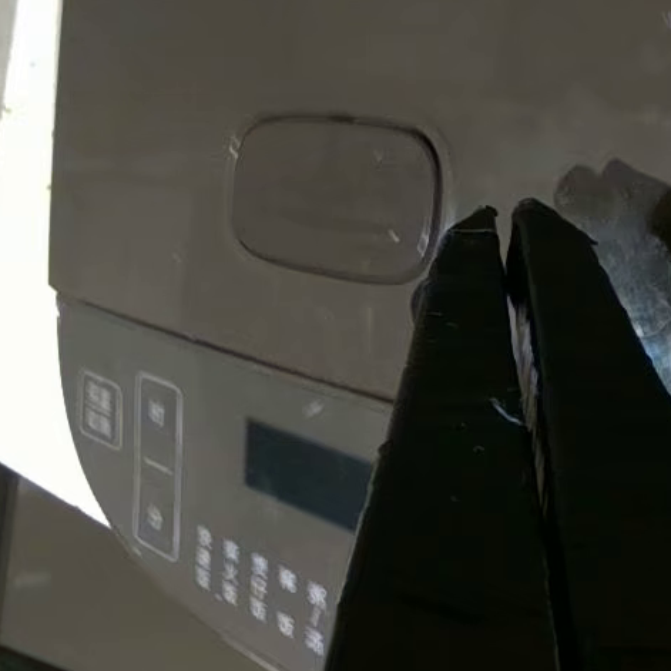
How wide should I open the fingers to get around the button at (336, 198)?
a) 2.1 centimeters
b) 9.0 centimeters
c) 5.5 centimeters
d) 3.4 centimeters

d)

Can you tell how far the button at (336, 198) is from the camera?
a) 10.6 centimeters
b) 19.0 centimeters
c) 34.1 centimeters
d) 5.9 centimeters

b)

